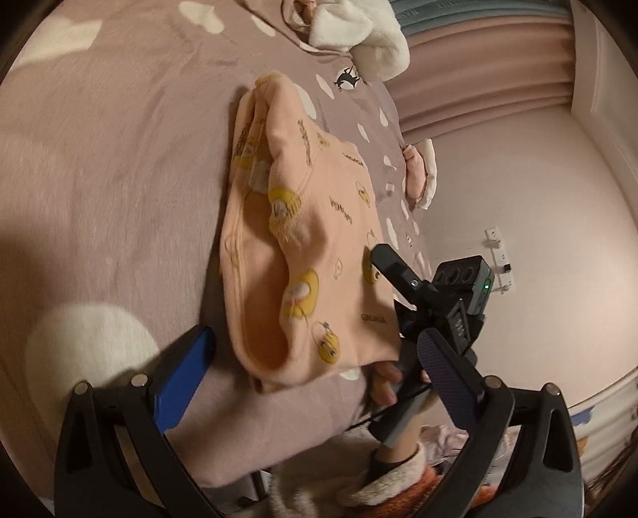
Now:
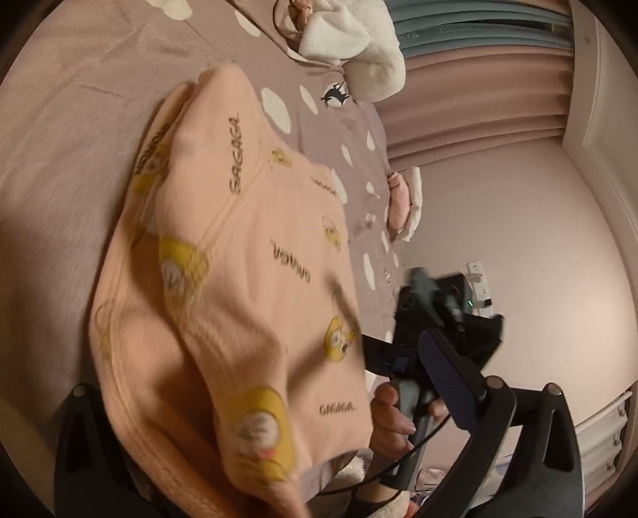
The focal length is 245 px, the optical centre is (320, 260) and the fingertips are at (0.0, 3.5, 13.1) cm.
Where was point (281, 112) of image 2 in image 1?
[307, 102]
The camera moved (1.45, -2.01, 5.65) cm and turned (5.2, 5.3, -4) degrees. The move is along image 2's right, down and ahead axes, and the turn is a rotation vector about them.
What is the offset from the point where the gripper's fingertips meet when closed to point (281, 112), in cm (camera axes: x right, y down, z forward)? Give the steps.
Same point in image 1: (307, 102)
Lens distortion: too large to triangulate
Estimated depth: about 24.3 cm
Right of the camera: about -4.5 cm
Down from the camera: about -17.1 cm
From the fingertips = (right, down, depth) - fingertips = (-4.5, -17.1, 24.3) - (0.0, 3.5, 13.1) = (-4.5, -20.6, 11.2) cm
Would closing now pinch that exact spot? no
